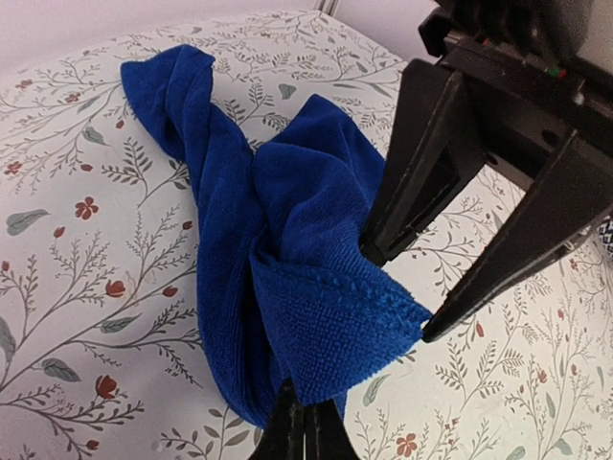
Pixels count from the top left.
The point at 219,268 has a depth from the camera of 153 mm.
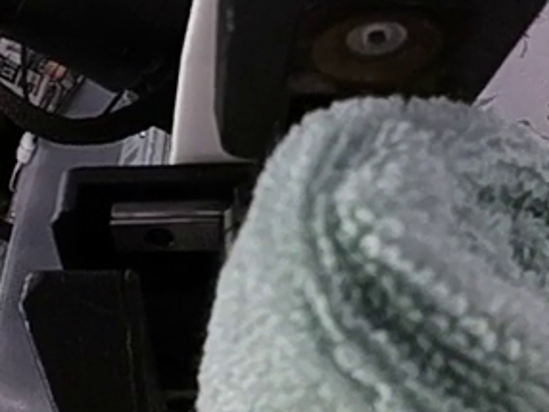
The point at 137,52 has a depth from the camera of 179 mm.
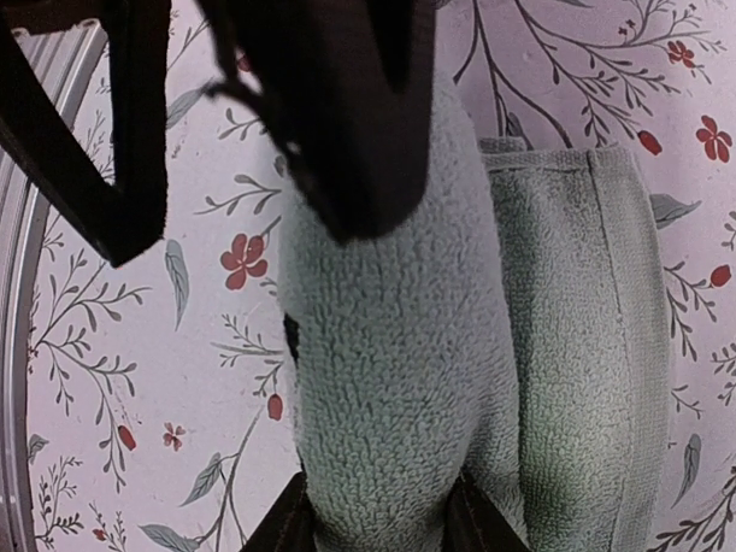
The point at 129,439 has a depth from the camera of 134 mm.
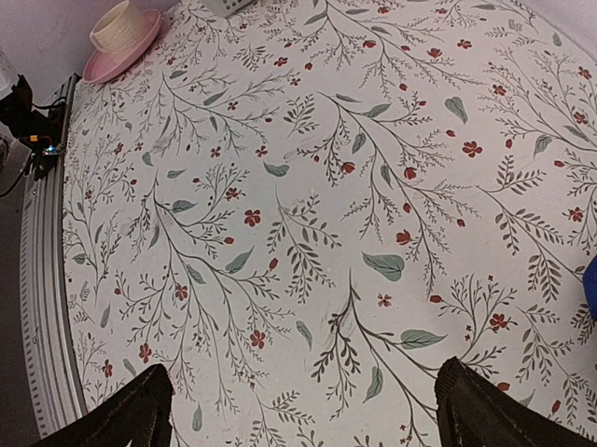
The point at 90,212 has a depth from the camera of 360 mm.
